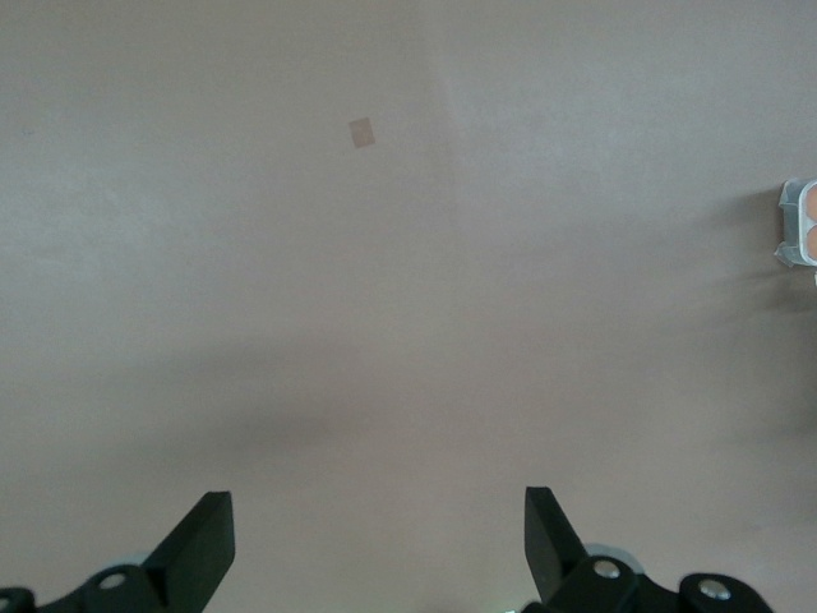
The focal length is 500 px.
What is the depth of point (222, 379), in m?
0.602
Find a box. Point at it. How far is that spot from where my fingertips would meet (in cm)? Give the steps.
Where the fingertips would meet: pixel (381, 499), depth: about 16.4 cm
Box: pixel (797, 224), depth: about 56.3 cm
Forward = object depth - fingertip depth = 56.3 - 16.4 = 39.9 cm
Right of the fingertips: about 45.2 cm
Down from the fingertips: about -16.3 cm
Distance = sqrt(forward^2 + right^2 + down^2) = sqrt(39.9^2 + 45.2^2 + (-16.3)^2) = 62.5 cm
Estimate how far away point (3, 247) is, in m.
0.570
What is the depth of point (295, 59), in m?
0.546
